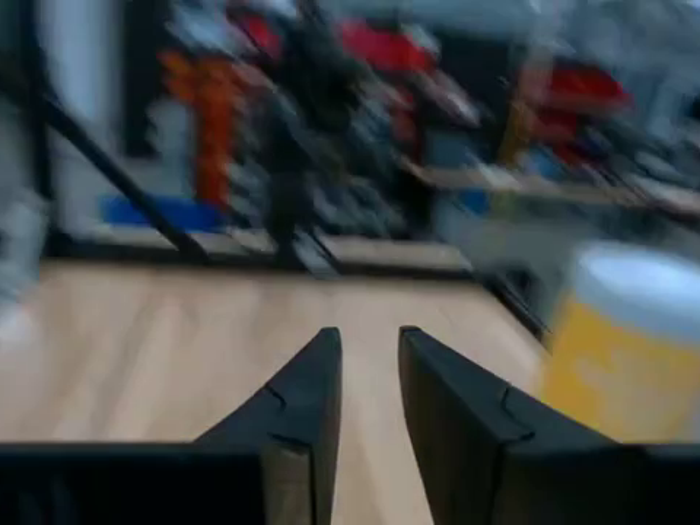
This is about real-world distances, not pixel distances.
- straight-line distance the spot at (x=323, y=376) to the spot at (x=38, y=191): 28.9 inches
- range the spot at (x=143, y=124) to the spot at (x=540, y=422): 127.2 inches
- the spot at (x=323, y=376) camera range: 3.1 inches
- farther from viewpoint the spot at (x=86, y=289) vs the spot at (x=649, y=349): the spot at (x=86, y=289)
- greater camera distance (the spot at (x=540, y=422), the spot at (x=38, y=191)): the spot at (x=38, y=191)
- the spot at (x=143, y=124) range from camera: 113.3 inches
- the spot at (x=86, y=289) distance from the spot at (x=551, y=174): 106.9 inches
